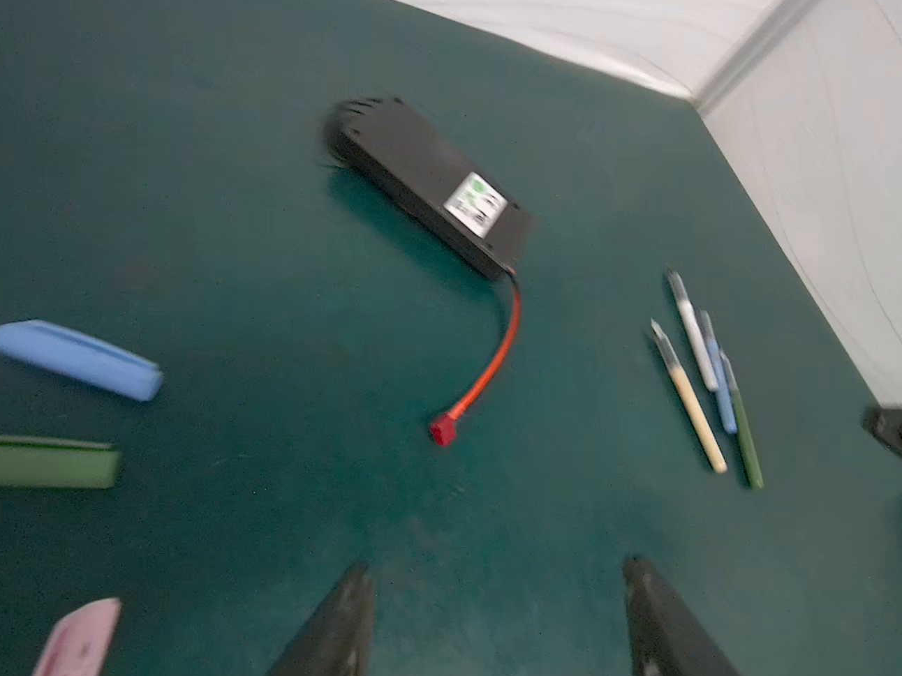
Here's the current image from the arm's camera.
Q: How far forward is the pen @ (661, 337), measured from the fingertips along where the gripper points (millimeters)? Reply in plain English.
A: Ignoring sideways offset, the pen @ (661, 337) is ahead of the fingertips along the gripper's axis by 295 millimeters.
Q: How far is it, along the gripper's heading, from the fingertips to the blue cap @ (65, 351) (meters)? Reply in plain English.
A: The approach depth from the fingertips to the blue cap @ (65, 351) is about 0.11 meters.
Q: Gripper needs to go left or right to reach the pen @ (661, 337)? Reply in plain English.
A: From the hand's current position, the pen @ (661, 337) is to the right.
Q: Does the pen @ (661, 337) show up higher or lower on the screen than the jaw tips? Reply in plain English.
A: The pen @ (661, 337) is higher in the photo.
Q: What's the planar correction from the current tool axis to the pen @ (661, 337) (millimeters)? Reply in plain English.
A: In gripper coordinates, pointing the fingers straight at the pen @ (661, 337) calls for a shift of 147 millimeters right and 104 millimeters down.
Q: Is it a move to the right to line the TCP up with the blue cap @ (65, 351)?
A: no
